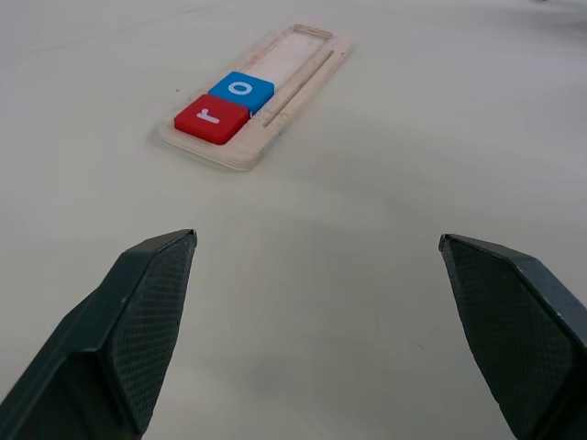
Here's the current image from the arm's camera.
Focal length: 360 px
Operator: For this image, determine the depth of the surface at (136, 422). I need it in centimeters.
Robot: Estimated at 6.4 centimeters.
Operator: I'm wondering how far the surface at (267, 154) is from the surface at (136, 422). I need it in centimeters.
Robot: The distance is about 17.2 centimeters.
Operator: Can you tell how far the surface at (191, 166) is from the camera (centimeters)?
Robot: The camera is 20.7 centimeters from the surface at (191, 166).
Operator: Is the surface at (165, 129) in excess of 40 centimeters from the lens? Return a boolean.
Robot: false
